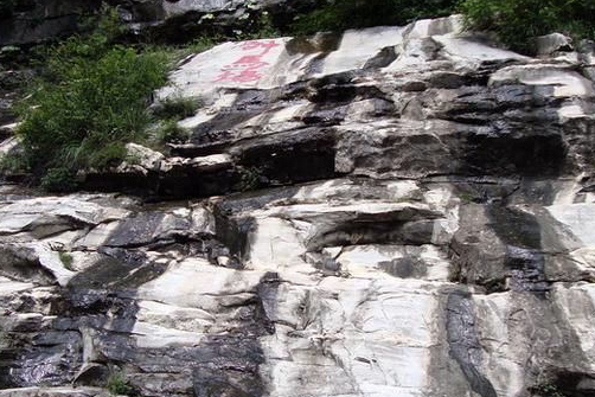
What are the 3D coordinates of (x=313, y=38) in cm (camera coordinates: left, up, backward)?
(-22, 226, -897)

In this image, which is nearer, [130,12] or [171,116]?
[171,116]

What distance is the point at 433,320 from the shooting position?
4495mm

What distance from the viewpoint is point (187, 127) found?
7.21m

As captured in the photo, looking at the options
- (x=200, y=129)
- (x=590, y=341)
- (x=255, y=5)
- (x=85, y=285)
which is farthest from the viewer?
(x=255, y=5)

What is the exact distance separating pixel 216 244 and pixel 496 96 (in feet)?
10.5

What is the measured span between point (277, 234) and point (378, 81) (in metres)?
2.41

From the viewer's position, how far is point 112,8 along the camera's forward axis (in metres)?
10.7

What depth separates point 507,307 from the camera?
454 cm

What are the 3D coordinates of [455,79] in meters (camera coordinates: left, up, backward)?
(-1.69, 1.27, -6.83)

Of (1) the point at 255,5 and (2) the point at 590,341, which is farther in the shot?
(1) the point at 255,5

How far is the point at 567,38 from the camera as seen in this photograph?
23.6 feet

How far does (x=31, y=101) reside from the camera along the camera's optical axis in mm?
8458

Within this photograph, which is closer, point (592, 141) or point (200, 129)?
point (592, 141)

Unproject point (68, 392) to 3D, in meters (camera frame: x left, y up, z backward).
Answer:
(1.46, -1.24, -3.97)

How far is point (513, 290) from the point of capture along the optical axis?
4683mm

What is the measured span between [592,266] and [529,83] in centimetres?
250

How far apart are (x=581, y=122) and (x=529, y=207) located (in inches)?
45.5

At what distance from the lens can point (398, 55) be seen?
7.74 metres

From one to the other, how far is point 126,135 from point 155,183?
2.56 feet

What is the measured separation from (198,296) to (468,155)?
2.96 meters

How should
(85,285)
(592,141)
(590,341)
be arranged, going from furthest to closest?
(592,141)
(85,285)
(590,341)

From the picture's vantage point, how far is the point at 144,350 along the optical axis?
437cm
